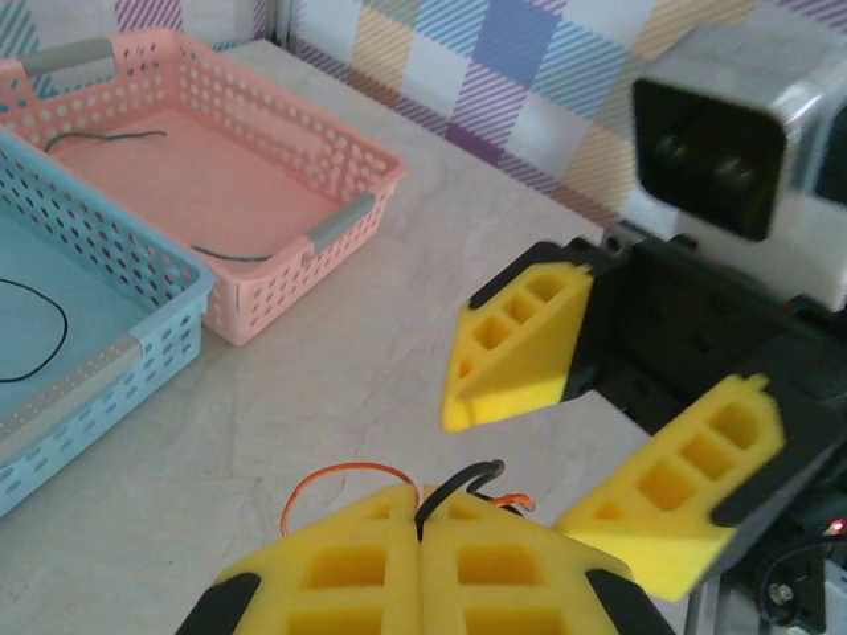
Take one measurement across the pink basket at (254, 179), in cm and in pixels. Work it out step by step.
True size ≈ 29.3 cm
Opposite edges: (98, 39), (331, 268)
Size in pixels = sqrt((331 - 98)^2 + (268 - 39)^2) = 327 px
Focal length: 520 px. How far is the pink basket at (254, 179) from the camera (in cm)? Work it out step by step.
Depth = focal length * true size / size in pixels = 520 * 29.3 / 327 = 46.6 cm
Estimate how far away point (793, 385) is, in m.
0.124
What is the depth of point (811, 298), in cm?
14.3
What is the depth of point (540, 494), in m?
0.372
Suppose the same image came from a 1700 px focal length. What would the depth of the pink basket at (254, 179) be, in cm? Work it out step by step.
Depth = focal length * true size / size in pixels = 1700 * 29.3 / 327 = 152.3 cm
